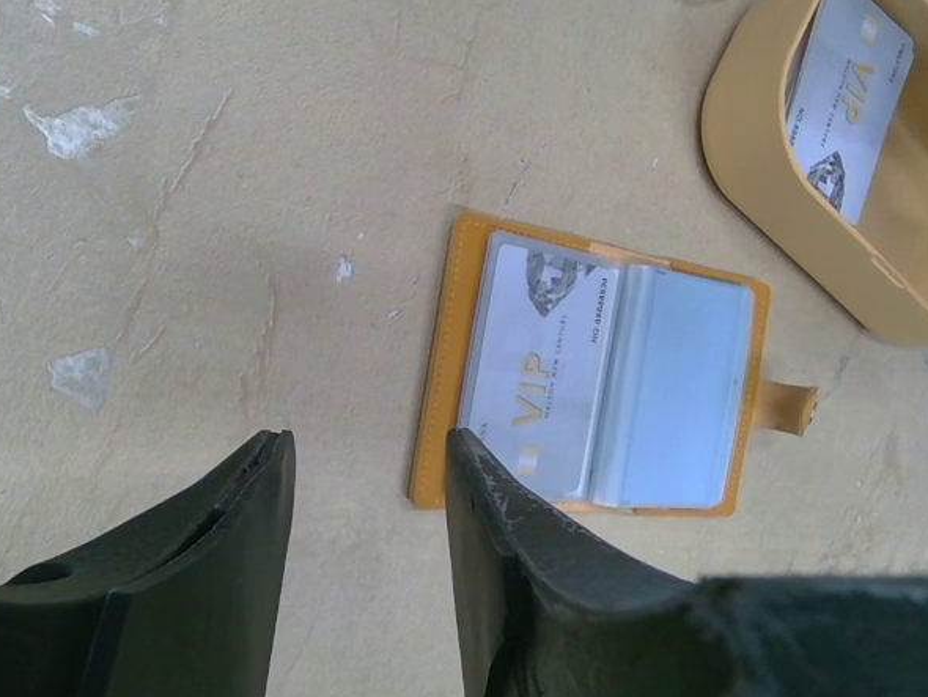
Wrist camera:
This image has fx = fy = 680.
### Must the end effector translate rightward to align with the card at (538, 356)? Return a boolean.
True

### how far is the card at (538, 356) in front of gripper along the direction its pointing
Measure in centimetres. Number only.
8

